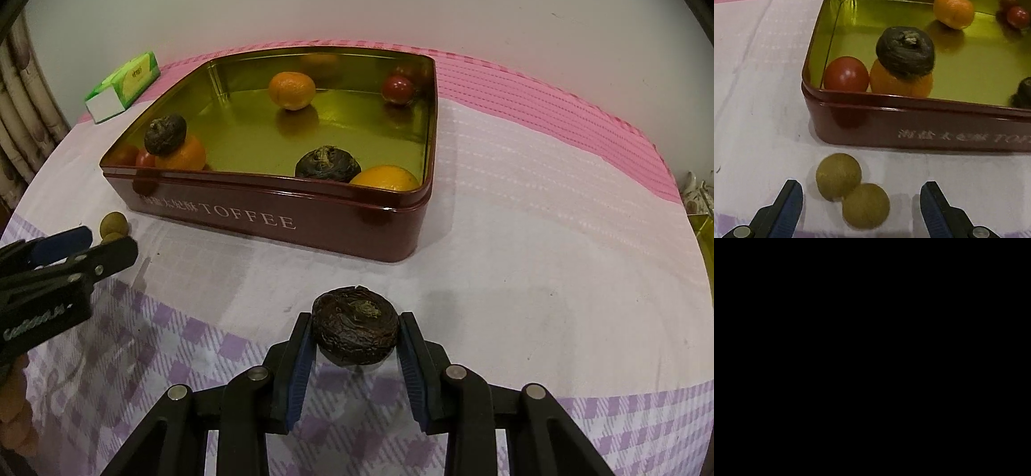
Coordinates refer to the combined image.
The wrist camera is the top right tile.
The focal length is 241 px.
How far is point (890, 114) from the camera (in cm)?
11.9
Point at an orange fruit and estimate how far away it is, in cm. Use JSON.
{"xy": [900, 84], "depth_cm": 13.9}
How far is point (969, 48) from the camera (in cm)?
20.4
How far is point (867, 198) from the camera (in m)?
0.116
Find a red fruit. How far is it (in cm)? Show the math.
Position in the image: (846, 74)
Edge pixels: (824, 72), (868, 76)
Apparent size = √((868 − 824)² + (76 − 72)²) = 44 px
Actual size ≈ 2.9 cm
Distance = focal length × actual size ÷ apparent size = 241 × 2.9 ÷ 44 = 15.9 cm
